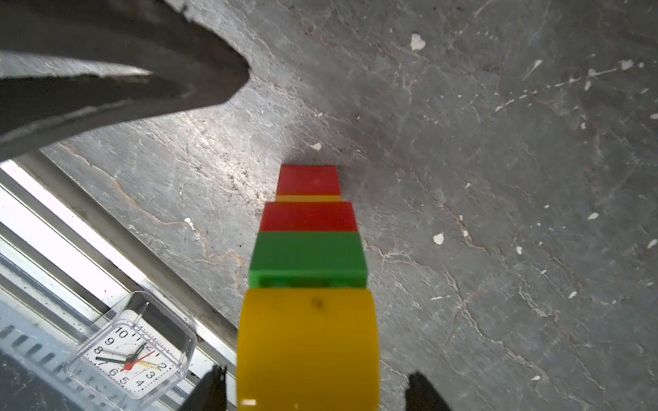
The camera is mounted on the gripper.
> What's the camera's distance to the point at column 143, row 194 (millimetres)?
201mm
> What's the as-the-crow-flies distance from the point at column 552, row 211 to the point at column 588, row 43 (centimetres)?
9.2cm
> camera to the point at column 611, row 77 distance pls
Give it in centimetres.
18.6cm
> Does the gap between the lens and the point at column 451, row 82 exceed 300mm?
no
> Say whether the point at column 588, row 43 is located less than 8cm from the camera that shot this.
no
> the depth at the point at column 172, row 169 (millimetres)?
195mm
